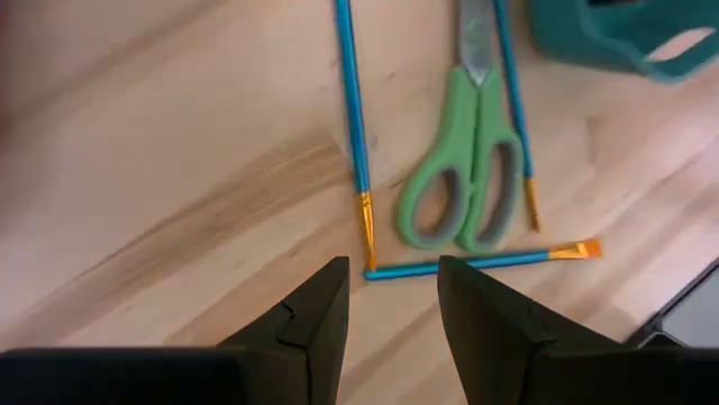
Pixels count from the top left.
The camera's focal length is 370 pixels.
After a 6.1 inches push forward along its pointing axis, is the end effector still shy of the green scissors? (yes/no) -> no
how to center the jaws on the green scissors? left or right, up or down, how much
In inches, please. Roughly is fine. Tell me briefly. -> You'd go 2 inches to the right and 1 inch up.
